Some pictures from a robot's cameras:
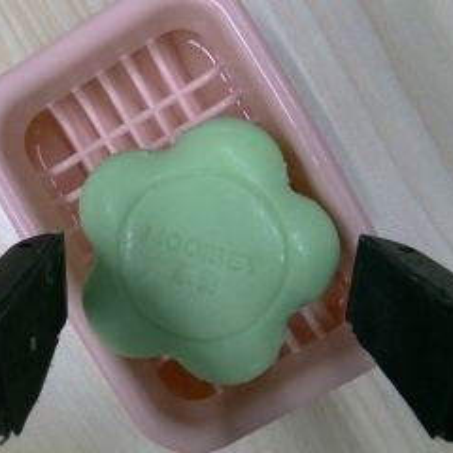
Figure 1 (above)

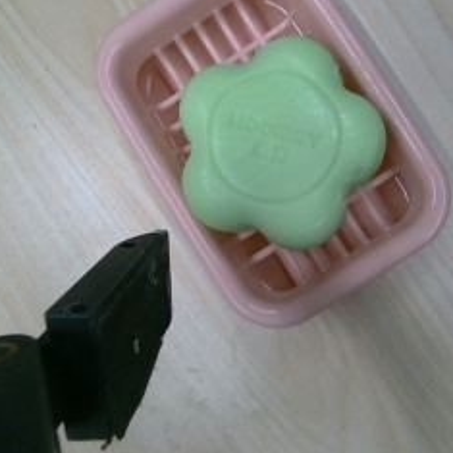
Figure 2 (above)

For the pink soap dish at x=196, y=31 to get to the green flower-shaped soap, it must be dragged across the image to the right.
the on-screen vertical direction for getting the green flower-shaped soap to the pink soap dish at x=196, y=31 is up
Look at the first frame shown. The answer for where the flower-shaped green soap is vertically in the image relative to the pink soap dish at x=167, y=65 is down.
